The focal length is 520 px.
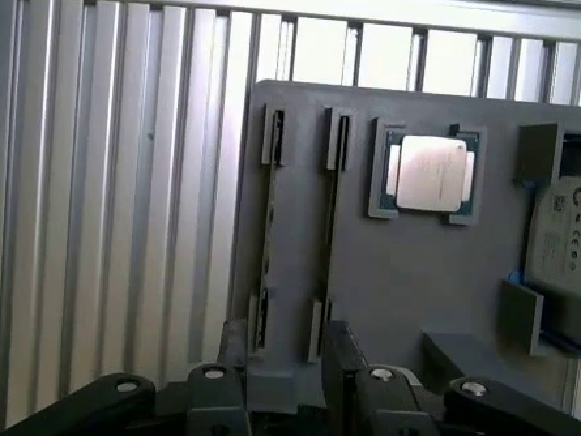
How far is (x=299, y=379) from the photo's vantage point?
0.322 meters

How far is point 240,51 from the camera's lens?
0.991 feet

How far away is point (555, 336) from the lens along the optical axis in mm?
292

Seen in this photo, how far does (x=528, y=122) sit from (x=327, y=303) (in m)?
0.162

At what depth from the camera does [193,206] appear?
0.310m

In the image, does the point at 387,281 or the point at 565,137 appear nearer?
the point at 565,137

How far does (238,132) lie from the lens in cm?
30.7

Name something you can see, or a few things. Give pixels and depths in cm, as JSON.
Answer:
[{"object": "ribbed table", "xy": [115, 196], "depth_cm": 30.5}, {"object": "grey holder", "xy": [401, 286], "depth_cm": 32.1}, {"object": "ram", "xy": [270, 238], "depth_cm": 31.1}, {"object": "silver CPU", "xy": [430, 172], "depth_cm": 30.0}]

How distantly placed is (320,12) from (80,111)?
158mm

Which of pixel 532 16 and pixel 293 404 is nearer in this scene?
pixel 293 404

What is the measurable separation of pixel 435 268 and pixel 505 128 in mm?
93

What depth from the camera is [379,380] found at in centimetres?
10.9

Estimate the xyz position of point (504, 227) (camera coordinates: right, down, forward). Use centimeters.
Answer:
(12.8, 0.5, 32.3)

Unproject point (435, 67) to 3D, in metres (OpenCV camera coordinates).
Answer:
(0.087, -0.091, 0.314)

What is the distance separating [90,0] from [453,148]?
0.757 ft

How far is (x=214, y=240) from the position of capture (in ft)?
1.029

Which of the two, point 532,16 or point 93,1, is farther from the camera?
point 532,16

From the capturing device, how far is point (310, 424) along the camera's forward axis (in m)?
0.279
